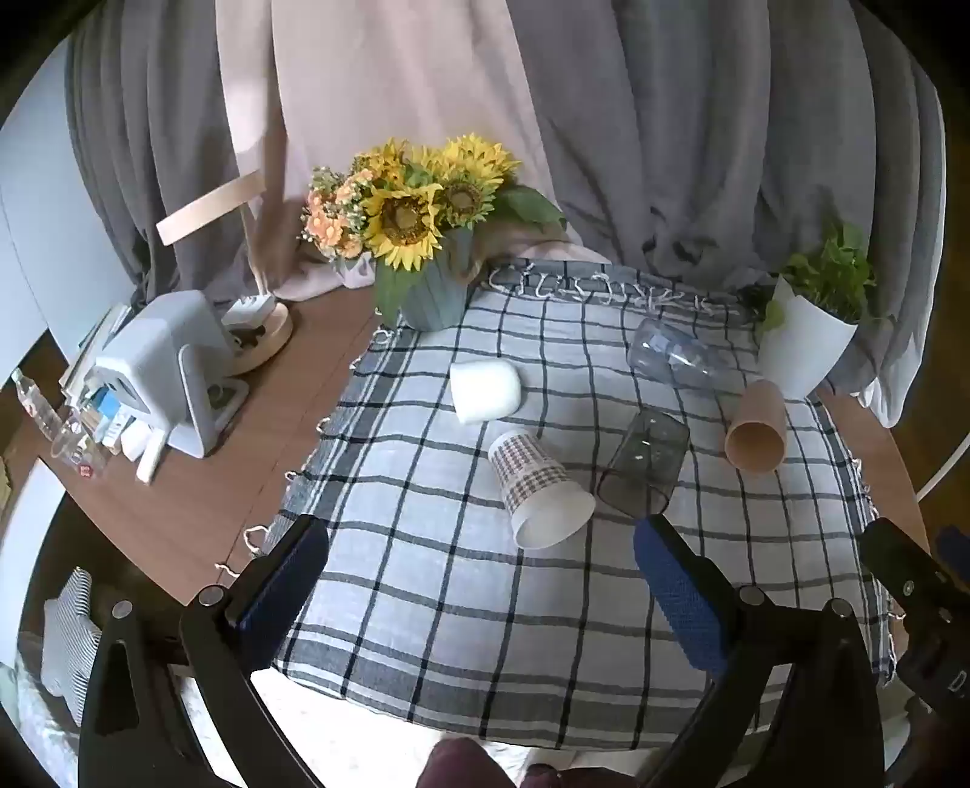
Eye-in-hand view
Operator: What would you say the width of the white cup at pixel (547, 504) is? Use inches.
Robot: 2.3 in
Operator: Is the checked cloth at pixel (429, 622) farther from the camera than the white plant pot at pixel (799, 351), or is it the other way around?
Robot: the white plant pot
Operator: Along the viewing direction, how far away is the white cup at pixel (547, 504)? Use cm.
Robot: 27.2 cm
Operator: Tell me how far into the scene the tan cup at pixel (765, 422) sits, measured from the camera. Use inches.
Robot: 11.8 in
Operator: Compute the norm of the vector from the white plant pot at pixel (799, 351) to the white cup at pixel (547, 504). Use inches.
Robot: 16.5 in
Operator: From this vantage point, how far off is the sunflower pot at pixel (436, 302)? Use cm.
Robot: 49.7 cm
